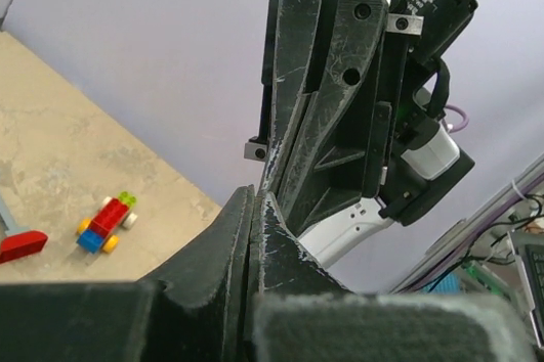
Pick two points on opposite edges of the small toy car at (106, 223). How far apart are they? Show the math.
Real size ~ 11.3 cm
Endpoints: (86, 249), (130, 194)
Size in the image = sqrt((130 - 86)**2 + (249 - 194)**2) = 70 px
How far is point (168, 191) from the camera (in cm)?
88.3
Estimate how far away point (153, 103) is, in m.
0.94
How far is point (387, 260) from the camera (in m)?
0.90
